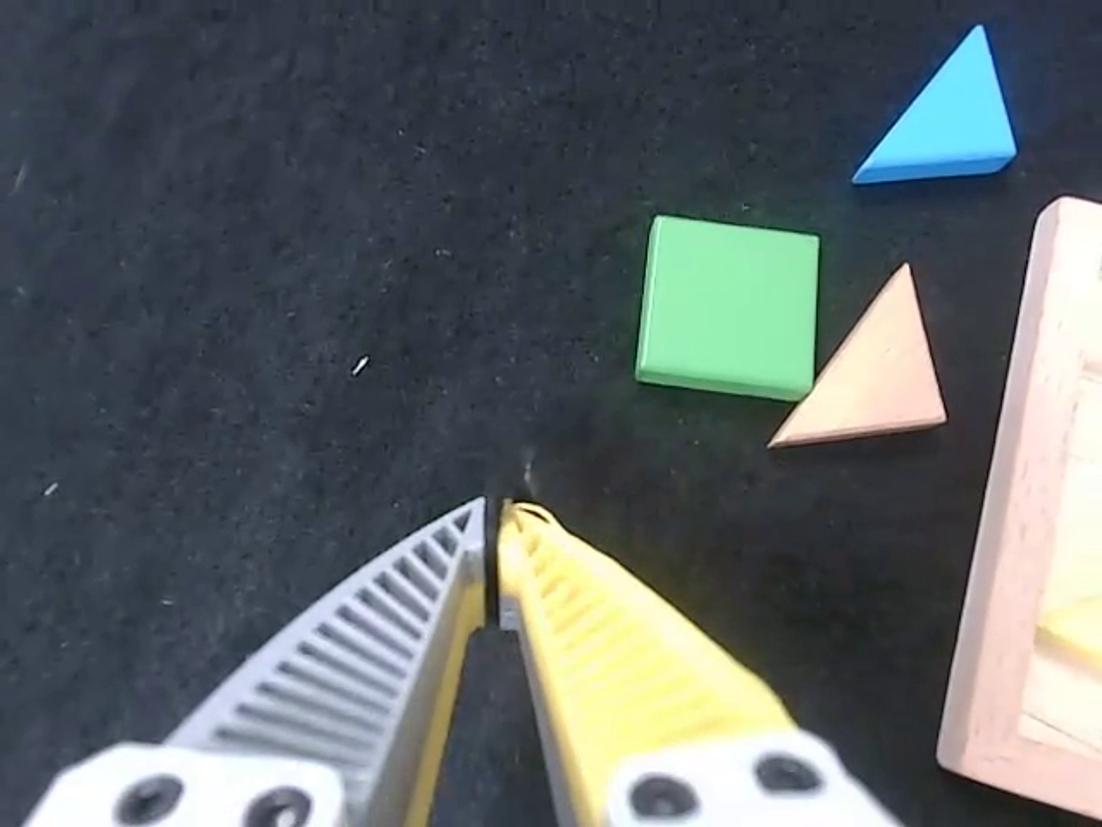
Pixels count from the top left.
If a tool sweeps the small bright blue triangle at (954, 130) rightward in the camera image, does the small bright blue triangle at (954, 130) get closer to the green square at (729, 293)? No.
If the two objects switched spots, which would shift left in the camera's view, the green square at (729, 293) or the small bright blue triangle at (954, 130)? The small bright blue triangle.
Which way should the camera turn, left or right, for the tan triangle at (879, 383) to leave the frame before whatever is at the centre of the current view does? Left.
